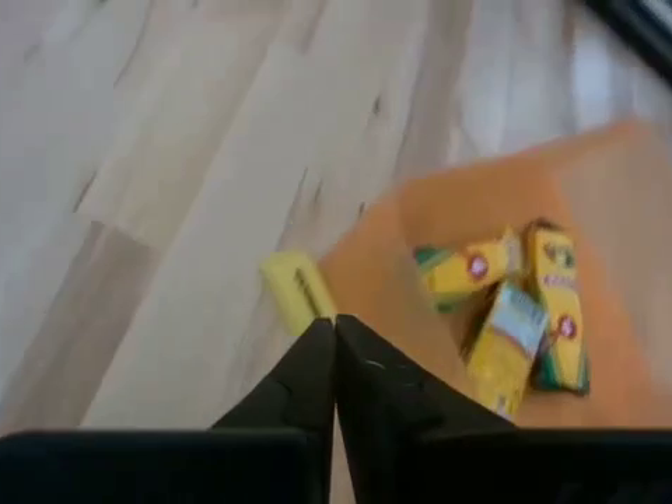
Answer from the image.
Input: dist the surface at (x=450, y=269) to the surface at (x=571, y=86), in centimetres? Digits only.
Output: 31.2
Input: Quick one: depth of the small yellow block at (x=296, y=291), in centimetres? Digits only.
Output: 20.1
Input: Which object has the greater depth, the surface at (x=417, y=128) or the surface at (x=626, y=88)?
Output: surface at (x=626, y=88)
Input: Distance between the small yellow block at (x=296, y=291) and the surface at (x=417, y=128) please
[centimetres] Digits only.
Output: 15.7
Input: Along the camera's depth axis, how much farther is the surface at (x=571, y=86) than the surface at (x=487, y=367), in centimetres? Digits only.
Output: 20.6
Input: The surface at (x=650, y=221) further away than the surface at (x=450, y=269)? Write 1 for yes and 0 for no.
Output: 1
